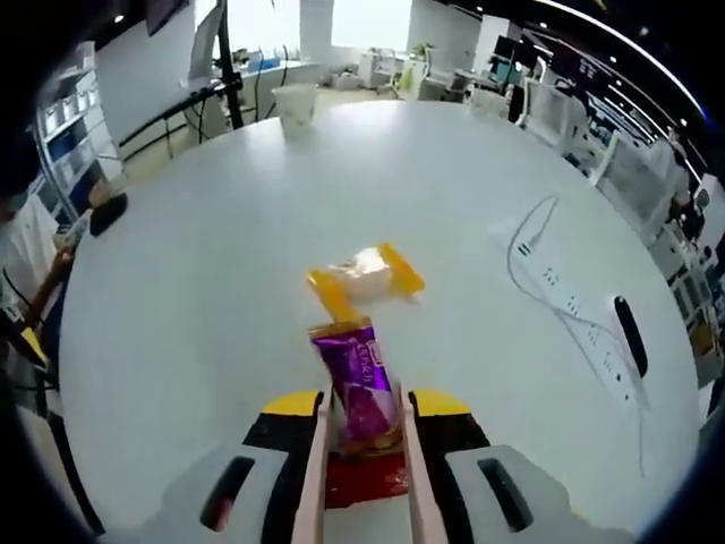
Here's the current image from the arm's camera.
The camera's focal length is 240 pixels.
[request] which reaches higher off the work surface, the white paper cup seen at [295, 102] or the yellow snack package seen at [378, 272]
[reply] The white paper cup.
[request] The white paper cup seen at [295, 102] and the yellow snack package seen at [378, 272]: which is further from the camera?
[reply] The white paper cup.
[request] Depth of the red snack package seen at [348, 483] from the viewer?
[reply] About 100 millimeters.
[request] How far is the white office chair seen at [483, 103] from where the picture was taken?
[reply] About 502 millimeters.
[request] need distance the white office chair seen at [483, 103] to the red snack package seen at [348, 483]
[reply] About 829 millimeters.
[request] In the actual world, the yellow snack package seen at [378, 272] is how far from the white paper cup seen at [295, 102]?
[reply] About 331 millimeters.
